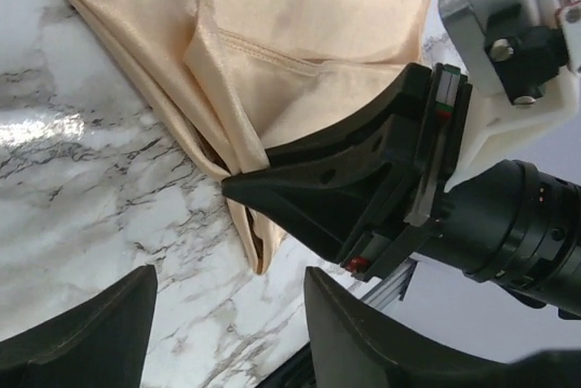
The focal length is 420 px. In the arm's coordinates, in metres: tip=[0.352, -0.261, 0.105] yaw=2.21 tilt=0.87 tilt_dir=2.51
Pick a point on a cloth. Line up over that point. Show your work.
Cloth: pixel (250, 53)
Spot straight below the gripper: (90, 186)
Error right in the image ≈ 0.104 m
Error up in the image ≈ 0.038 m
Image right, in the arm's axes = (cos(yaw), sin(yaw)) = (cos(2.21), sin(2.21)) = (-0.597, 0.803)
Image up, in the arm's axes = (-sin(yaw), cos(yaw)) = (-0.803, -0.597)
Move = error right × image right + error up × image up = 0.104 × (-0.597, 0.803) + 0.038 × (-0.803, -0.597) = (-0.093, 0.061) m
Goal = tip + move = (0.352, -0.261) + (-0.093, 0.061) = (0.259, -0.200) m
Distance to move = √((-0.093)² + 0.061²) = 0.111 m
Lined up before the move (within 0.02 m)? 0.111 ≥ 0.02, so no
